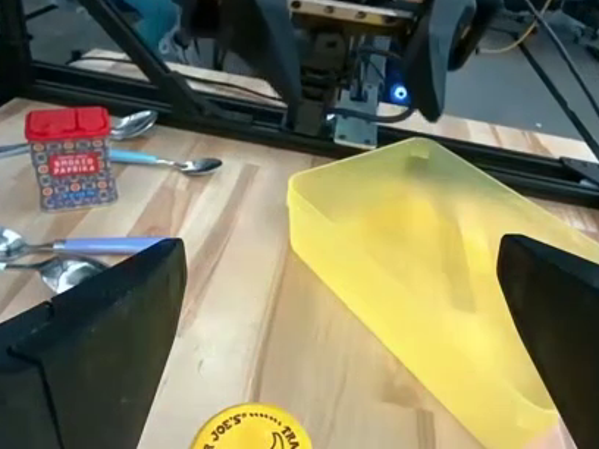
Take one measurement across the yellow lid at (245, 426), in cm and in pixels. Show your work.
True size ≈ 3.7 cm
Edges: (204, 426), (300, 426)
Size in pixels = 300 - 204 = 96 px
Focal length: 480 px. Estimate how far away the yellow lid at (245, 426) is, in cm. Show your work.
Depth = focal length × true size / size in pixels = 480 × 3.7 / 96 = 18.5 cm
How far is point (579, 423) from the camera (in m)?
0.083
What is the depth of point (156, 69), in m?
0.538
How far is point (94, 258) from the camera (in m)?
0.375
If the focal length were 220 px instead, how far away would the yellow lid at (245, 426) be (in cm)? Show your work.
Depth = focal length × true size / size in pixels = 220 × 3.7 / 96 = 8.5 cm
